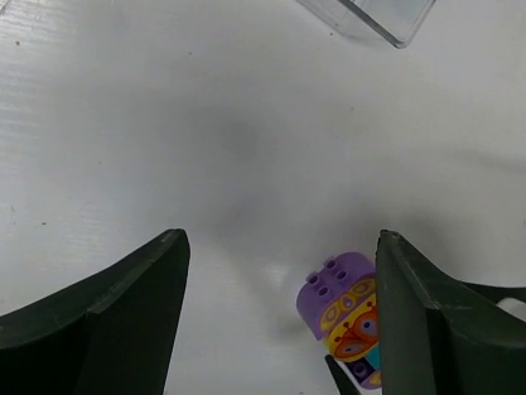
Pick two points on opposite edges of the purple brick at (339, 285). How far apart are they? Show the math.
True size ≈ 6.0 cm
Edge pixels: (303, 318), (368, 259)
Apparent size = √((368 − 303)² + (318 − 259)²) = 88 px
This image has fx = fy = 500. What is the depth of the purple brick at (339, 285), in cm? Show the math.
Distance = focal length × true size / apparent size = 500 × 6.0 / 88 = 34.1 cm
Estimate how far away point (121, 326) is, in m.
0.094
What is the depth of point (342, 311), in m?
0.327
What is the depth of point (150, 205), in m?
0.289
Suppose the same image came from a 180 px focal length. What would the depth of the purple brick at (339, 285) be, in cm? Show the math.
Distance = focal length × true size / apparent size = 180 × 6.0 / 88 = 12.3 cm
